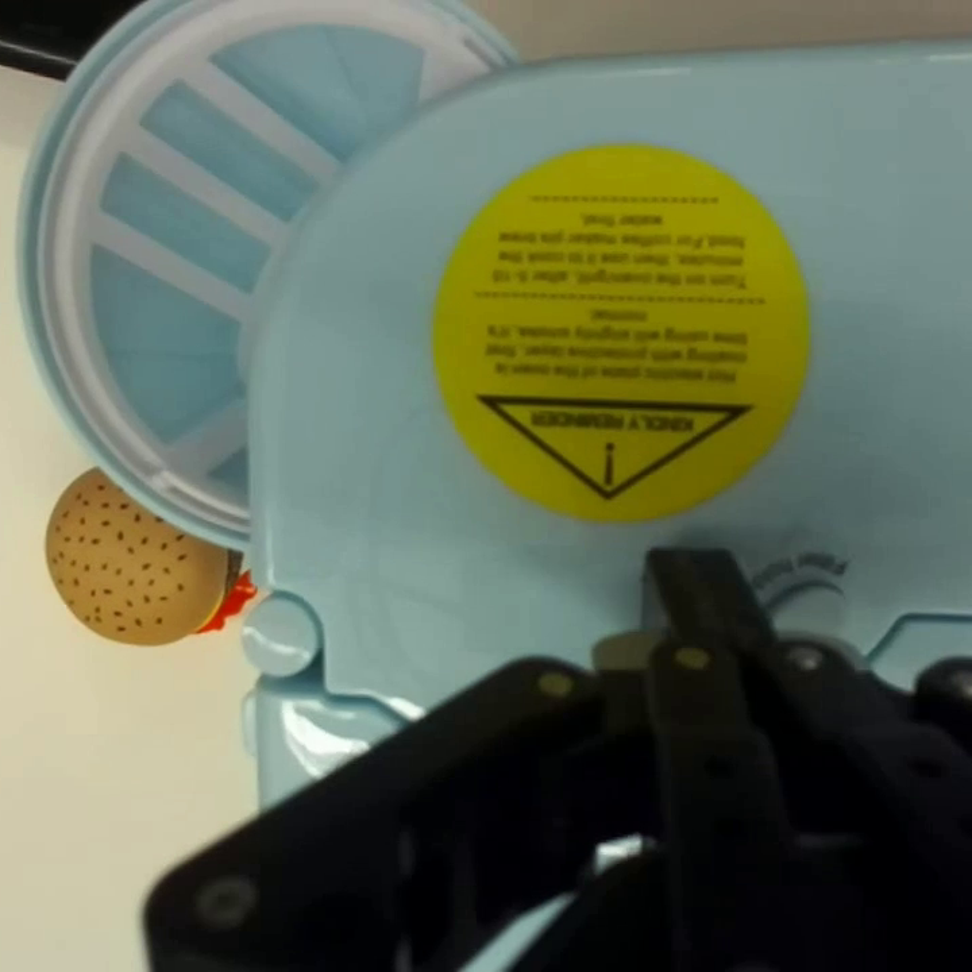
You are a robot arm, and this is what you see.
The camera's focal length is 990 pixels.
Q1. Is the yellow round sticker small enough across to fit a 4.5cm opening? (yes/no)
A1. No

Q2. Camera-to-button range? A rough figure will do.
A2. It's 17cm away.

